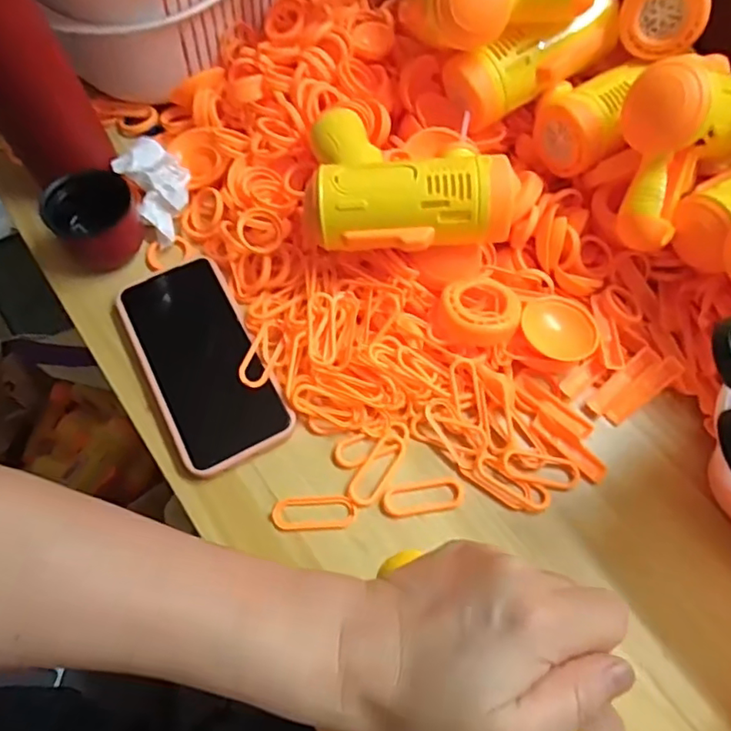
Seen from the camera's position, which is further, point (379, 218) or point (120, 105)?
point (120, 105)

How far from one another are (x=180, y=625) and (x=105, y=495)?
1.932ft

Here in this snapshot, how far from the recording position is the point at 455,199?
1.220ft

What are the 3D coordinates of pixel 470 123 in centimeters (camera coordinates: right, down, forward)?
(8.1, -18.7, 44.4)

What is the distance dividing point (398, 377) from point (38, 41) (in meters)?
0.337

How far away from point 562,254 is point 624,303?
65 millimetres

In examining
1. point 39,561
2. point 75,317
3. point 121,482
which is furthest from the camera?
point 121,482

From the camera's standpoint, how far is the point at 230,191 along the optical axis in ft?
1.499

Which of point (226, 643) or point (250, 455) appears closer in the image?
point (226, 643)

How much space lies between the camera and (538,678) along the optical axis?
8.05 inches

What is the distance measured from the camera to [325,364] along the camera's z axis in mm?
397

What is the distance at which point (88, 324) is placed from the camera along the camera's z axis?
437mm

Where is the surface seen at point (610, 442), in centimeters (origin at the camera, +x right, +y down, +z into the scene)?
(17.2, 5.4, 40.2)

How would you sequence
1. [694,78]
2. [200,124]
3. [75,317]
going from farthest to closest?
[200,124], [75,317], [694,78]

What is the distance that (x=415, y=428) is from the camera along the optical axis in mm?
399

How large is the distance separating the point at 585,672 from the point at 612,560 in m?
0.180

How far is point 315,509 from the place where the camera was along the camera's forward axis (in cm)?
38.0

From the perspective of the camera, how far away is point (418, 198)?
0.375 meters

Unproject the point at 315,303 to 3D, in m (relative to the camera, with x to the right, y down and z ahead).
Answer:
(-0.036, -0.044, 0.411)

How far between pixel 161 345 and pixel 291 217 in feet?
1.015

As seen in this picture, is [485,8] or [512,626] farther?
[485,8]

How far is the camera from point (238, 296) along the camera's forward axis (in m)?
0.438

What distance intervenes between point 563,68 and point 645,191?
0.127 m
